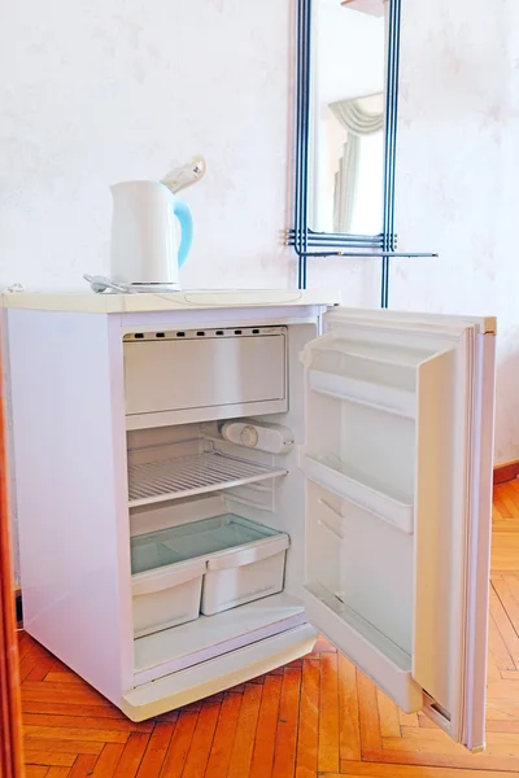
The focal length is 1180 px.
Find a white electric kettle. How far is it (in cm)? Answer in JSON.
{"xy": [148, 236], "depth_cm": 232.4}
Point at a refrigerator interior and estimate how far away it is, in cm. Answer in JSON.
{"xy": [213, 495], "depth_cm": 274.8}
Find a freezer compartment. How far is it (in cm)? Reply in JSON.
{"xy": [204, 375], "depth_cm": 237.3}
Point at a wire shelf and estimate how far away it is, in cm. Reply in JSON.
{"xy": [192, 476], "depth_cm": 251.9}
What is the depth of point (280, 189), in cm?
298.6
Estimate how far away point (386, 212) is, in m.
3.267
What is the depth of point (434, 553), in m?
1.996
